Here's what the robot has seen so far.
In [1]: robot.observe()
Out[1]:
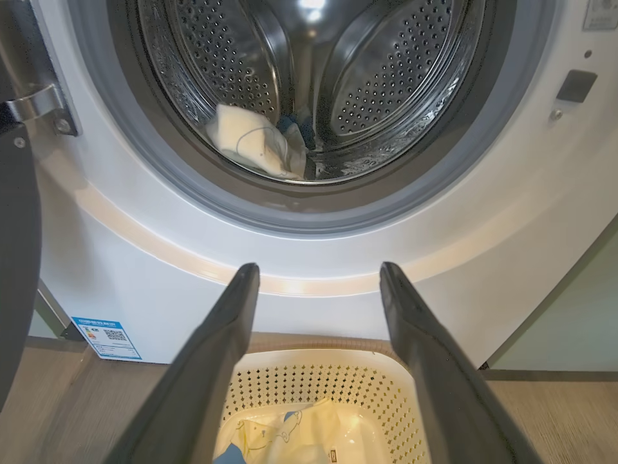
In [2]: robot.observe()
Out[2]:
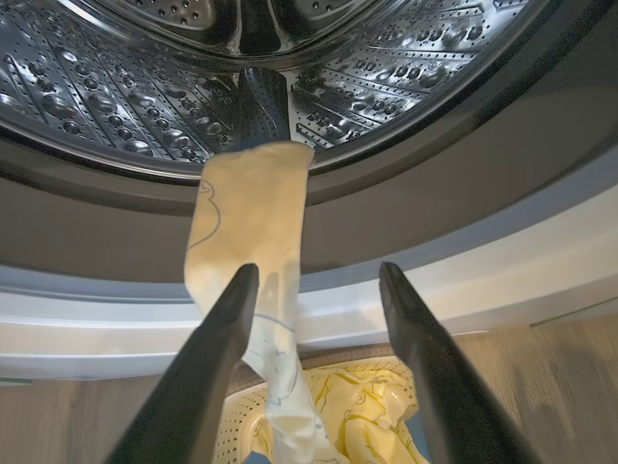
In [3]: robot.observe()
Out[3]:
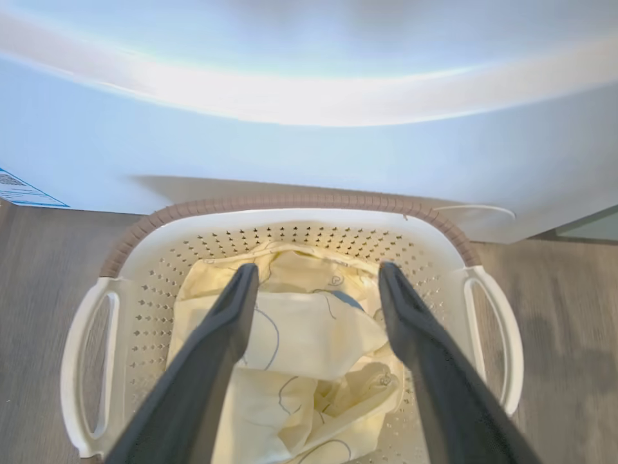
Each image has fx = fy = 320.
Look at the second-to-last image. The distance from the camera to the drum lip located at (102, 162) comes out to 21 cm.
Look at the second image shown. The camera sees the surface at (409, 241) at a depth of 16 cm.
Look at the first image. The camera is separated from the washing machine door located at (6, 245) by 22 cm.
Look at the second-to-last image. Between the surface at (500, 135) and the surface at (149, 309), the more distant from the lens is the surface at (149, 309).
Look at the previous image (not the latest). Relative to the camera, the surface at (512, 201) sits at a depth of 13 cm.
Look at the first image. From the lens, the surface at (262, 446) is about 43 cm away.
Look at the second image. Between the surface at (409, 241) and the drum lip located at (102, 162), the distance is 20 cm.
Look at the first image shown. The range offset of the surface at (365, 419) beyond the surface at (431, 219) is 16 cm.
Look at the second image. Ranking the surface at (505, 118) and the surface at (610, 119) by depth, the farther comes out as the surface at (505, 118).
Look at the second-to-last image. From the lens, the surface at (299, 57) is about 41 cm away.
